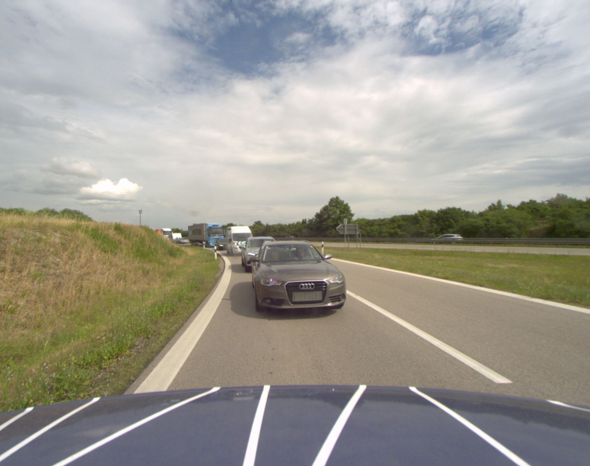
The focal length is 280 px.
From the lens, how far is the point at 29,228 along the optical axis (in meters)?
10.4

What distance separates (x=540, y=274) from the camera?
48.6 feet

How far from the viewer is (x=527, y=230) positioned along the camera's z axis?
172 ft

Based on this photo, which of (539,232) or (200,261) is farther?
(539,232)

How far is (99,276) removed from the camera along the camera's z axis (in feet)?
32.8

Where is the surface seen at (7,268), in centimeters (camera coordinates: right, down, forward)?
(-767, 93, 677)

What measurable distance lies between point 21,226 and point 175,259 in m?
10.7

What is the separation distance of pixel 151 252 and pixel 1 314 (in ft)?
40.4

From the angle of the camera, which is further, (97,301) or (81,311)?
(97,301)

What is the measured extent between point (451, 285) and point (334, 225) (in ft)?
234

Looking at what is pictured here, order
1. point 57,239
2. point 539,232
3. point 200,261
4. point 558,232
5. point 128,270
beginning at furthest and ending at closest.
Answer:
point 539,232, point 558,232, point 200,261, point 128,270, point 57,239

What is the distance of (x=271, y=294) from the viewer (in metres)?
5.22

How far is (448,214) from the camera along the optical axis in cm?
5854

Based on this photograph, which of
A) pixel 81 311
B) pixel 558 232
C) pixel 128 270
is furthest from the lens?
pixel 558 232

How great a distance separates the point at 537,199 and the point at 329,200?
2271 inches

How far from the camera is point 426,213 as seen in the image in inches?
2551

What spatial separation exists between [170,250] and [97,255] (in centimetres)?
1021

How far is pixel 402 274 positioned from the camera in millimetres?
12007

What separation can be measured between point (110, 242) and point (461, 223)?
5704cm

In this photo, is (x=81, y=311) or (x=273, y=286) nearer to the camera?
(x=273, y=286)

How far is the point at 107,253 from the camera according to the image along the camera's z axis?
1235 cm

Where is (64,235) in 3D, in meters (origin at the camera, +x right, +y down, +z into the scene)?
(-10.21, 0.08, 11.53)

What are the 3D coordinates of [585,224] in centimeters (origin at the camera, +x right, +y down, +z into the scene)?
(3991, -103, 4394)
